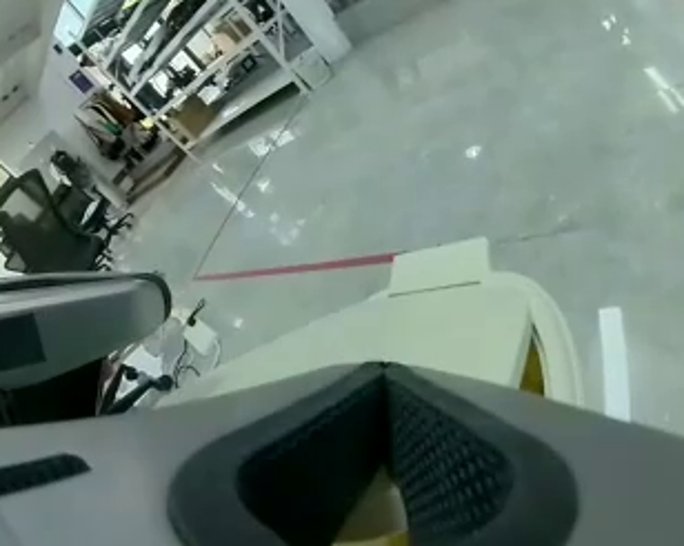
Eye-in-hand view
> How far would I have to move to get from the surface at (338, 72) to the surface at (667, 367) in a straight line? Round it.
8 feet
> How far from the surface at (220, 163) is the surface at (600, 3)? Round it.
9 feet
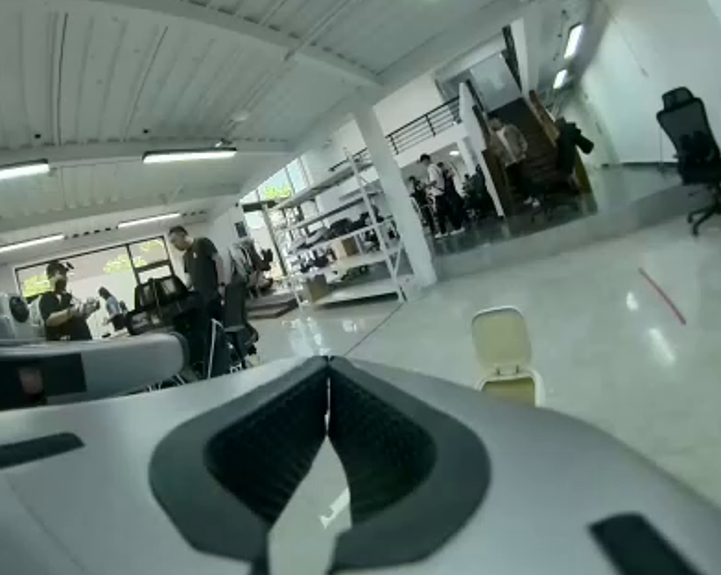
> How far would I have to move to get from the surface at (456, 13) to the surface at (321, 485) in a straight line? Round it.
13 feet
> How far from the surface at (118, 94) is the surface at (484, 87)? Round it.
31 feet
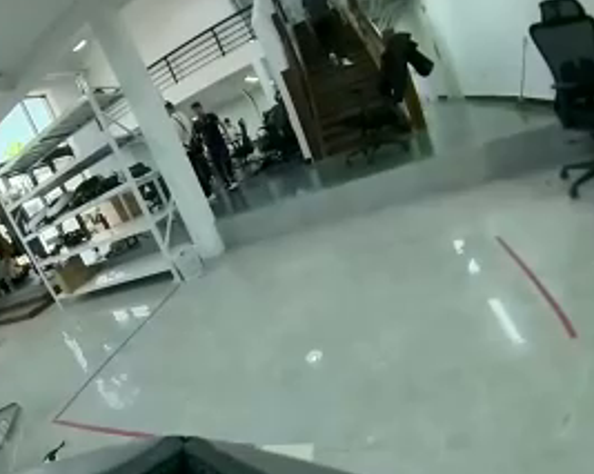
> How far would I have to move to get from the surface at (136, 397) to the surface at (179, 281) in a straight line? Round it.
5 feet
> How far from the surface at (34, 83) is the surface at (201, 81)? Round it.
18 feet
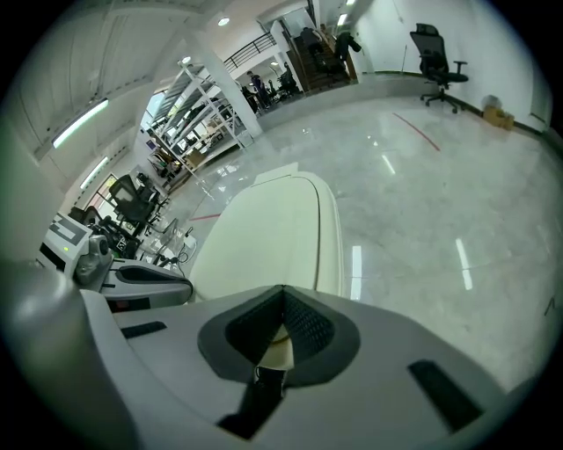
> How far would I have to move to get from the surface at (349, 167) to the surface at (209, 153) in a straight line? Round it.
11 feet
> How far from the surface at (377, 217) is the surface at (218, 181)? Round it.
6 feet
